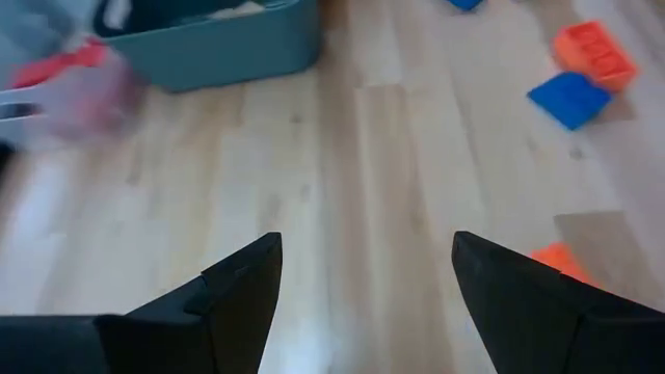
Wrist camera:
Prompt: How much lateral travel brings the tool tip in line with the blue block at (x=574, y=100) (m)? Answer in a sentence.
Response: The lateral shift required before the jaws line up with the blue block at (x=574, y=100) is 0.177 m to the right.

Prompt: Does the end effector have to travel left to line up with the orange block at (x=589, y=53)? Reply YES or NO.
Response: NO

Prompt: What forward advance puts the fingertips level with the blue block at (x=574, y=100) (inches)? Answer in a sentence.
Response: Ignoring sideways offset, the blue block at (x=574, y=100) is ahead of the fingertips along the approach axis by 6.9 in.

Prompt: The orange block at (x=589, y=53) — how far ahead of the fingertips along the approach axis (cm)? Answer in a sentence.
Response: To be level with the orange block at (x=589, y=53), the gripper must still advance 20.1 cm.

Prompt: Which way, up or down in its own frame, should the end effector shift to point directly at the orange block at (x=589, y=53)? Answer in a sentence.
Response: In the tool frame, the vertical direction toward the orange block at (x=589, y=53) is up.

